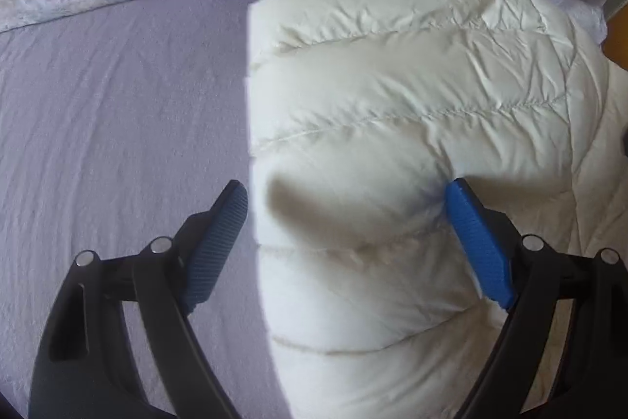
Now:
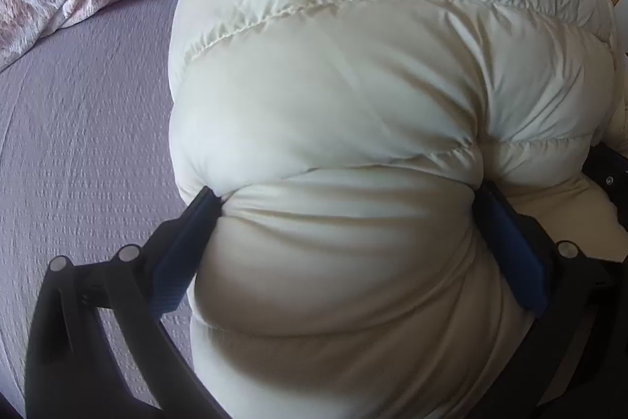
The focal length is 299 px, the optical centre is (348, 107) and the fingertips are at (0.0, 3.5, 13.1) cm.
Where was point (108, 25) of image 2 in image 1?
[226, 4]
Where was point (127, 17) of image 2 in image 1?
[243, 1]
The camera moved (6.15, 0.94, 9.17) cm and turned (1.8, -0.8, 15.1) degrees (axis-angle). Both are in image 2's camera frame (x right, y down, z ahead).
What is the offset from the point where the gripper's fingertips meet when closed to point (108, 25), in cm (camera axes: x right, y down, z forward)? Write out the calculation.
Match in image 1: (226, 4)
Lens distortion: too large to triangulate
Depth ≈ 18.4 cm
Right of the camera ≈ -20.3 cm
Down from the camera ≈ -6.9 cm
Offset = (right, down, depth) - fingertips = (-20.3, -6.9, 18.4) - (0.0, 3.5, 13.1) = (-20.3, -10.4, 5.3) cm
Between the fingers? no
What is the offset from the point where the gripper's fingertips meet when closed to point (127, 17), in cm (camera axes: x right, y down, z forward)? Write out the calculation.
Match in image 1: (243, 1)
Lens distortion: too large to triangulate
Depth ≈ 19.2 cm
Right of the camera ≈ -18.5 cm
Down from the camera ≈ -7.6 cm
Offset = (right, down, depth) - fingertips = (-18.5, -7.6, 19.2) - (0.0, 3.5, 13.1) = (-18.5, -11.1, 6.1) cm
Between the fingers? no
